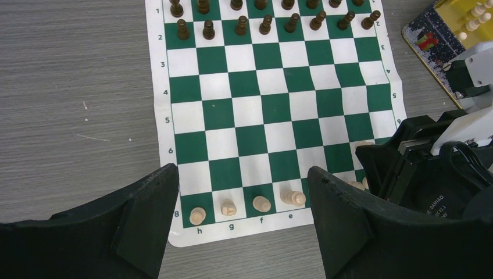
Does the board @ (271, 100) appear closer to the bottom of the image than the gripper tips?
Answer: Nope.
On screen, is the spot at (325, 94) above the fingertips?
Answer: Yep.
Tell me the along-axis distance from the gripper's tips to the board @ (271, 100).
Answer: The approach-axis offset between the TCP and the board is 16.6 cm.
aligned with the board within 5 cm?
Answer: nope
